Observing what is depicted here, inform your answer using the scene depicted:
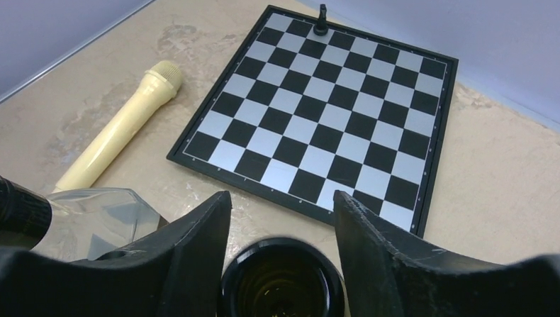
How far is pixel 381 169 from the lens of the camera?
0.374m

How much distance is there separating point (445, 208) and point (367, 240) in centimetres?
32.8

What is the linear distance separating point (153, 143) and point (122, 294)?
39.2 cm

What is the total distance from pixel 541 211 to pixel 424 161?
0.498 ft

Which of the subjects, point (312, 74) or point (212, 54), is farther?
point (212, 54)

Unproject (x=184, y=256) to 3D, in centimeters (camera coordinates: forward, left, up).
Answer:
(8.4, 2.6, -2.7)

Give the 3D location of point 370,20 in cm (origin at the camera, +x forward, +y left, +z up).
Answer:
(51.8, -15.3, 23.3)

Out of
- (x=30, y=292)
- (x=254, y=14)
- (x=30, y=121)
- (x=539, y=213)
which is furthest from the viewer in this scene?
(x=254, y=14)

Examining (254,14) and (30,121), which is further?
(254,14)

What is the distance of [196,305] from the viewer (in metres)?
0.094

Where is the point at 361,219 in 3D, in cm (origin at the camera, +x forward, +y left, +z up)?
(10.6, -2.8, -2.1)

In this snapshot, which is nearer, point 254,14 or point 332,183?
point 332,183

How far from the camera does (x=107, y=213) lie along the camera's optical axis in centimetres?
16.8

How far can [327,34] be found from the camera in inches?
19.08

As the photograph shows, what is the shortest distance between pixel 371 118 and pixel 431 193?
12.1cm

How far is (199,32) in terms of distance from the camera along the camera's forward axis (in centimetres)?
51.7

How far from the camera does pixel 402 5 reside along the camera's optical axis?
0.466m

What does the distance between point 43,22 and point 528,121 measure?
75.1 centimetres

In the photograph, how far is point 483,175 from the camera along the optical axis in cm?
39.0

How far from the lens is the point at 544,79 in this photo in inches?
16.16

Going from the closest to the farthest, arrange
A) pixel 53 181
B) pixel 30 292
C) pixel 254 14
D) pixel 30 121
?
1. pixel 30 292
2. pixel 53 181
3. pixel 30 121
4. pixel 254 14

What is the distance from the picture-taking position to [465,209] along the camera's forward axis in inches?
14.55

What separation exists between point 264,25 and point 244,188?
0.922 ft
